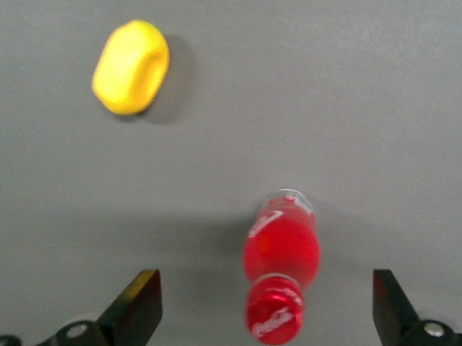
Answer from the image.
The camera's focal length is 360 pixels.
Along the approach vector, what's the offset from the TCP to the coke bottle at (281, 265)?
4.0 cm ahead.
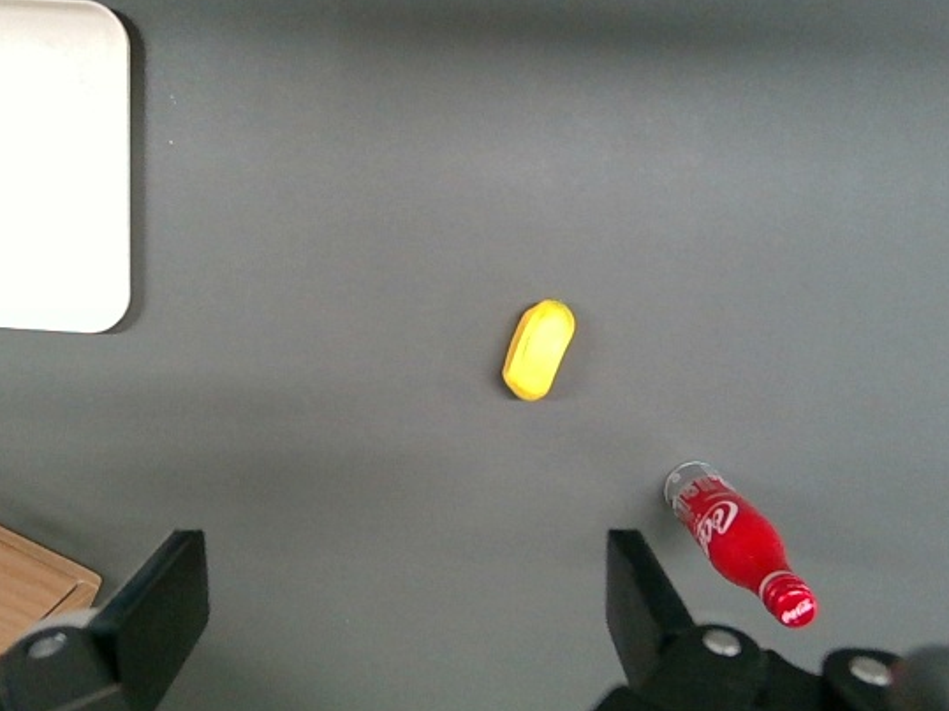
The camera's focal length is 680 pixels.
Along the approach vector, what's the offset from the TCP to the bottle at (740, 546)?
29.6 cm ahead.
